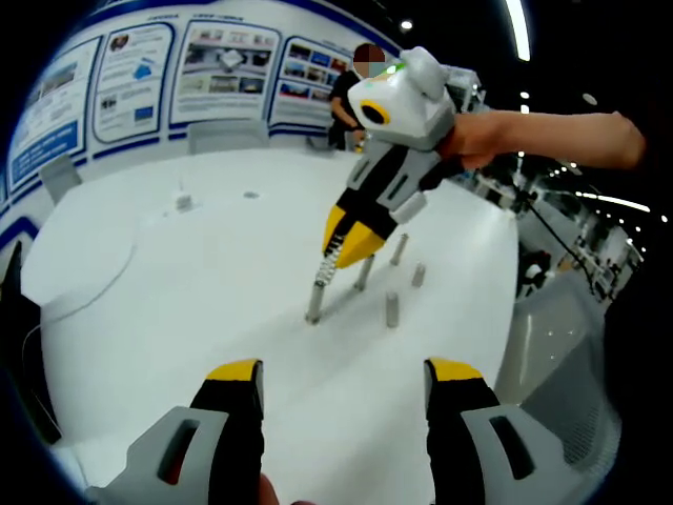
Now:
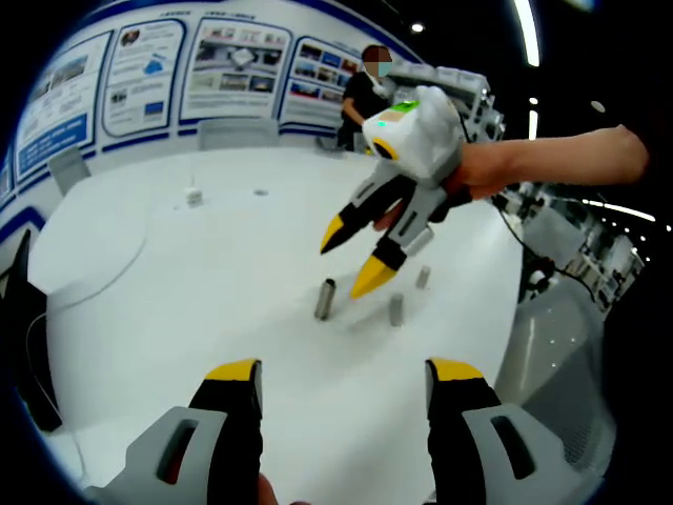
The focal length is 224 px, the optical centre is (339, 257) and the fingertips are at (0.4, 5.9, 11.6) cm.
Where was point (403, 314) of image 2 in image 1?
[399, 314]
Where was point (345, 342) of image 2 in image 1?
[340, 345]
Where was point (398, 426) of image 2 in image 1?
[396, 427]
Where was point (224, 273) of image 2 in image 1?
[215, 278]
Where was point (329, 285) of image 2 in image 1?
[319, 287]
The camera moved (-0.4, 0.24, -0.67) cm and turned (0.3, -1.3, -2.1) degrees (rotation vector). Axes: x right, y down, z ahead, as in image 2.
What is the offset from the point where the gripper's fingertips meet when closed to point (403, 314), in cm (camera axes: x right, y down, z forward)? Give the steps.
Same point in image 1: (399, 314)
Lens distortion: small
Corrected for the turn = (399, 314) rotated by (-0.3, 1.3, 2.1) degrees = (402, 318)
Shift in y = 318 - 314 = 4 px, too small to triangulate
Depth ~ 29.1 cm
Right of the camera ~ 8.7 cm
Down from the camera ~ 7.8 cm
From the fingertips = (right, down, depth) - fingertips = (8.7, 7.8, 29.1) - (0.4, 5.9, 11.6) = (8.3, 1.9, 17.5) cm
Between the fingers? no
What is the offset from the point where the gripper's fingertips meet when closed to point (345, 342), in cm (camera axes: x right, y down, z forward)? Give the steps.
Same point in image 1: (340, 345)
Lens distortion: small
Corrected for the turn = (340, 345) rotated by (-0.3, 1.3, 2.1) degrees = (342, 346)
Shift in y = 346 - 342 = 4 px, too small to triangulate
Depth ~ 23.9 cm
Right of the camera ~ 0.6 cm
Down from the camera ~ 9.6 cm
From the fingertips = (right, down, depth) - fingertips = (0.6, 9.6, 23.9) - (0.4, 5.9, 11.6) = (0.2, 3.7, 12.3) cm
Between the fingers? no
